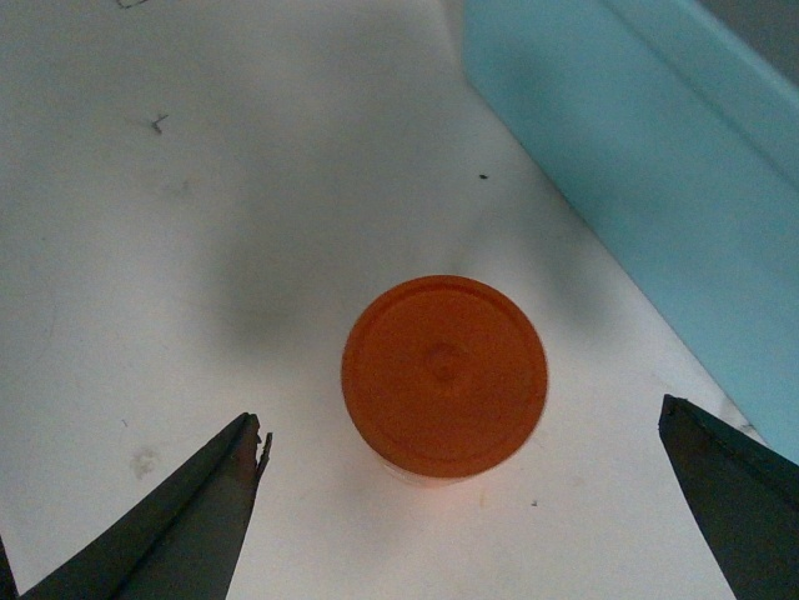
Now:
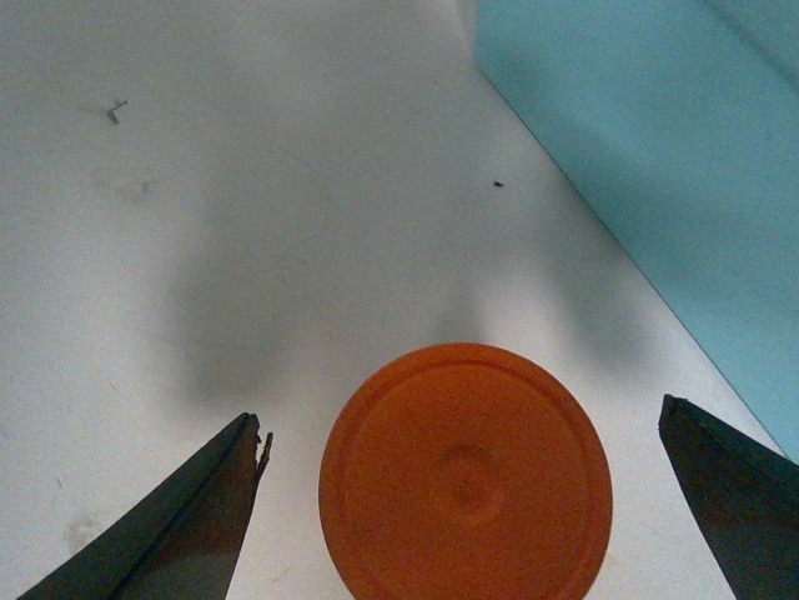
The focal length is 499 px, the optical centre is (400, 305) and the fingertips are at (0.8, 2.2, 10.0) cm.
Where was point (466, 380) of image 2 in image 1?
[447, 300]
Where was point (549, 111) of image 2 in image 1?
[538, 103]
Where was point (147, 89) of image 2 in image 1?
[184, 104]
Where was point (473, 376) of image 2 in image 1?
[452, 298]
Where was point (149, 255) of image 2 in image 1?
[189, 240]
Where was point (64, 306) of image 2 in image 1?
[121, 283]
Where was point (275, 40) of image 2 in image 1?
[289, 60]
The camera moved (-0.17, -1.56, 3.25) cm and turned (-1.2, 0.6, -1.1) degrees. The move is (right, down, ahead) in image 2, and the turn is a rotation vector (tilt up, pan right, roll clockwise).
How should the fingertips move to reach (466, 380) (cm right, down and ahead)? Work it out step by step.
Same point in image 1: (447, 300)
Lens distortion: small
Corrected for the turn = (447, 300) rotated by (1.2, -0.6, 1.1) degrees = (442, 290)
Disparity in y = 290 − 380 = -90 px
Pixels from centre = 290 − 305 = -15 px
Depth = (focal length × move down − pixels from centre × move ahead) ÷ disparity = (499 × (-1.56) − (-15) × 3.25) ÷ (-90) = (-778.44 − (-48.75)) ÷ (-90) = -729.69 ÷ (-90) = 8.1 cm
Right of the camera = (x − centre x) × depth ÷ focal length = (466 − 400) × 8.1 ÷ 499 = 1.1 cm
Down from the camera = (y − centre y) × depth ÷ focal length = (380 − 305) × 8.1 ÷ 499 = 1.2 cm
From the fingertips = (right, down, depth) − fingertips = (1.1, 1.2, 8.1) − (0.8, 2.2, 10.0) = (0.3, -1.0, -1.9) cm
Would the fingertips close on that exact spot? no
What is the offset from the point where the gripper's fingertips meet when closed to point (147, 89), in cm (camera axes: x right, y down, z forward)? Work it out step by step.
Same point in image 1: (184, 104)
Lens distortion: small
Corrected for the turn = (184, 104) rotated by (1.2, -0.6, 1.1) degrees = (180, 87)
Disparity in x = 180 − 147 = 33 px
Pixels from centre = 180 − 400 = -220 px
Depth = (focal length × move right − pixels from centre × move ahead) ÷ disparity = (499 × (-0.17) − (-220) × 3.25) ÷ 33 = (-84.83 − (-715)) ÷ 33 = 630.17 ÷ 33 = 19.1 cm
Right of the camera ≈ -9.8 cm
Down from the camera ≈ -8.4 cm
From the fingertips = (right, down, depth) − fingertips = (-9.8, -8.4, 19.1) − (0.8, 2.2, 10.0) = (-10.6, -10.6, 9.1) cm
Would the fingertips close on that exact spot? no
